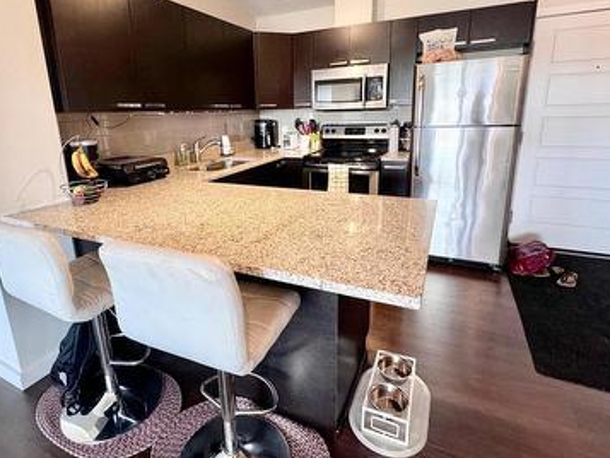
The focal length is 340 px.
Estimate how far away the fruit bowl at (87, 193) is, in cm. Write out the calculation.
Edge pixels: (63, 191), (108, 185)
Physical size ≈ 22.6 cm
Size in the image = √((108 − 63)² + (191 − 185)²) = 45 px
Depth = focal length × physical size / size in the image = 340 × 22.6 / 45 = 170.8 cm
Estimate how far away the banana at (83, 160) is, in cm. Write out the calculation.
Edge pixels: (79, 145), (88, 179)
Physical size ≈ 19.3 cm
Size in the image = √((88 − 79)² + (179 − 145)²) = 35 px
Depth = focal length × physical size / size in the image = 340 × 19.3 / 35 = 187.5 cm
